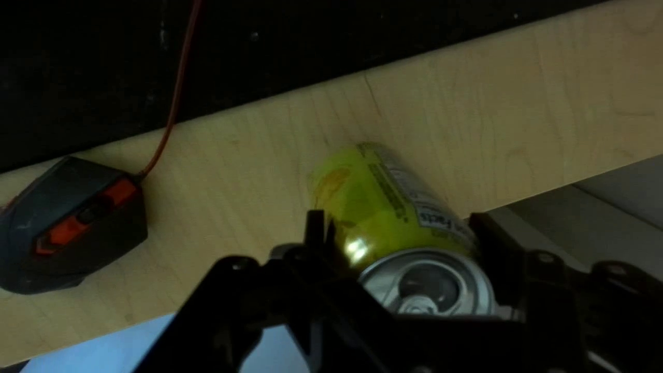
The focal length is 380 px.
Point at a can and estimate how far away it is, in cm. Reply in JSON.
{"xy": [406, 242], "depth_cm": 13.2}
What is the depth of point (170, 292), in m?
0.27
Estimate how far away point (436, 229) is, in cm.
13.7
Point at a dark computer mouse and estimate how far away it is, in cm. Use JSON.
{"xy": [72, 220], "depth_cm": 21.5}
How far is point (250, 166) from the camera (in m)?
0.24
